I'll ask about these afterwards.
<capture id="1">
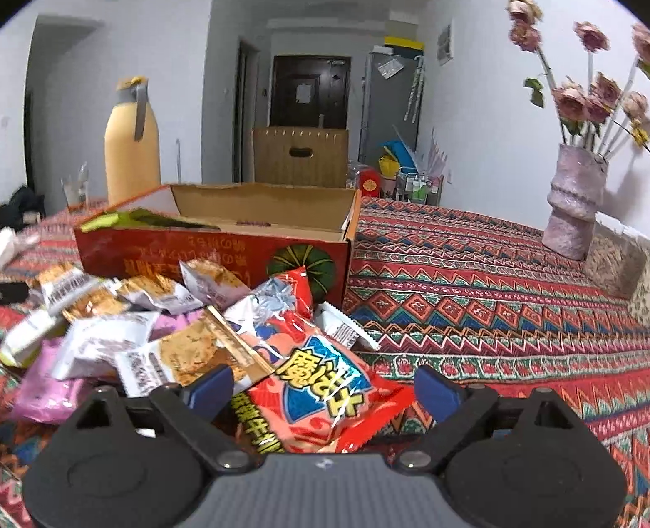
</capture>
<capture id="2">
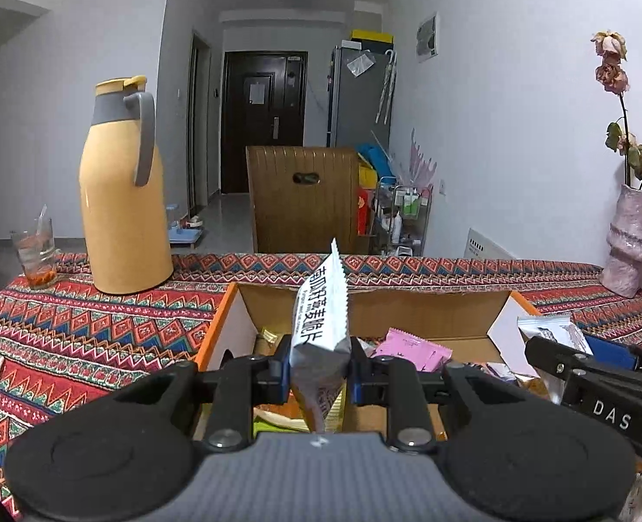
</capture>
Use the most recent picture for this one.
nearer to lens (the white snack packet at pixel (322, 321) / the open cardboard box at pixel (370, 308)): white snack packet
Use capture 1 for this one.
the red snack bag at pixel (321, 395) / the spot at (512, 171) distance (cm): 121.7
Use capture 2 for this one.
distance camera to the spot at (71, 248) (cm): 227.0
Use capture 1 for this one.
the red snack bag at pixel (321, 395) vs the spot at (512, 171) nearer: red snack bag at pixel (321, 395)
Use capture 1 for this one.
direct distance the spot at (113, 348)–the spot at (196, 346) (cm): 6.0
